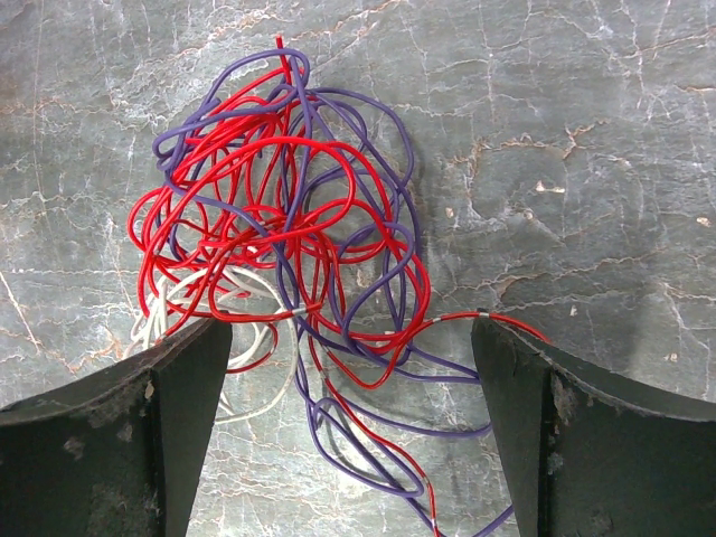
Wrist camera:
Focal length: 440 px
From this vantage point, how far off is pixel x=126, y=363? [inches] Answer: Maybe 4.0in.
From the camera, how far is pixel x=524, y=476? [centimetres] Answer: Roughly 10.7cm from the viewpoint.
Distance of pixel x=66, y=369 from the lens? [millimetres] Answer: That's 236mm.
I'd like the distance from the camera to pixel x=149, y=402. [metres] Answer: Maybe 0.091m.
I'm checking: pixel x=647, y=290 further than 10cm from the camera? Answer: yes
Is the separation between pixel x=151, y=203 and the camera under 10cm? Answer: no
